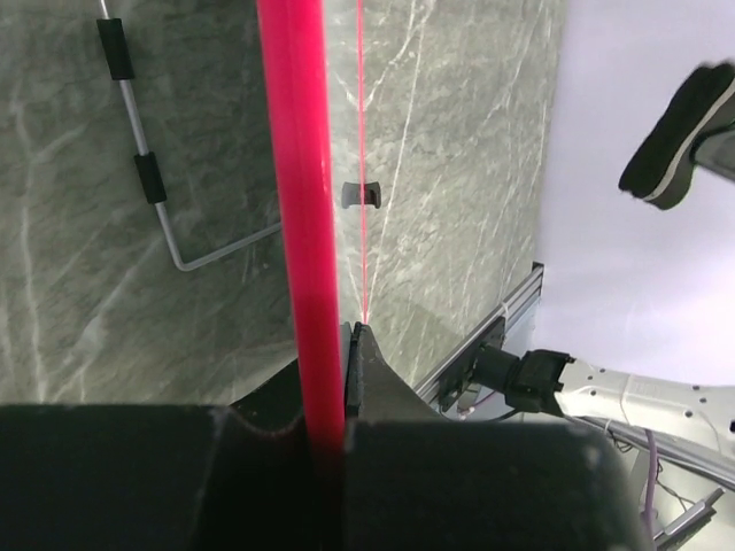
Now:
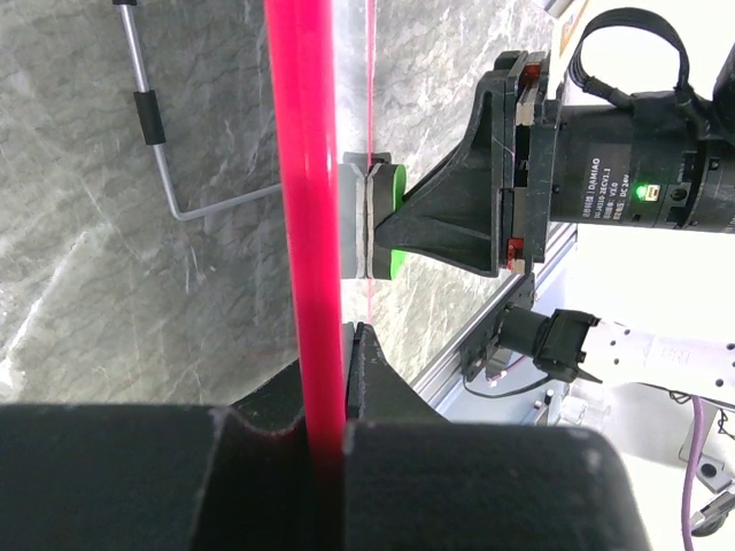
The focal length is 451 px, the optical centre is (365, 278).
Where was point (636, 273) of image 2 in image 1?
[591, 328]
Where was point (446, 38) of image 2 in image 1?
[462, 102]
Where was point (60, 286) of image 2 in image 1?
[150, 259]
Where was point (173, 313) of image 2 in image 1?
[228, 301]
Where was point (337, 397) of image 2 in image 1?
on the gripper
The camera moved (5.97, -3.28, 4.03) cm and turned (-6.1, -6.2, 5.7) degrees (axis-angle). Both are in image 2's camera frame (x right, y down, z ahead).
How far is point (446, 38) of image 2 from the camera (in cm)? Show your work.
In image 1: (462, 102)
Lens distortion: small
Corrected for the turn = (462, 102) rotated by (6.1, 6.2, -5.7) degrees = (499, 26)
Shift in x = 499 - 446 = 53 px
Pixels from centre = 499 - 365 = 134 px
Depth = (focal length * move right - pixels from centre * move ahead) / shift = (451 * 5.97 - 134 * 4.03) / 53 = (2692.47 - 540.02) / 53 = 2152.45 / 53 = 40.6 cm
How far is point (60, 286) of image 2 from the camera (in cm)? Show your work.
In image 1: (150, 259)
Lens distortion: small
Corrected for the turn = (150, 259) rotated by (6.1, 6.2, -5.7) degrees = (203, 231)
Shift in x = 203 - 60 = 143 px
Pixels from centre = 203 - 365 = -162 px
Depth = (focal length * move right - pixels from centre * move ahead) / shift = (451 * 5.97 - (-162) * 4.03) / 143 = (2692.47 - (-652.86)) / 143 = 3345.33 / 143 = 23.4 cm
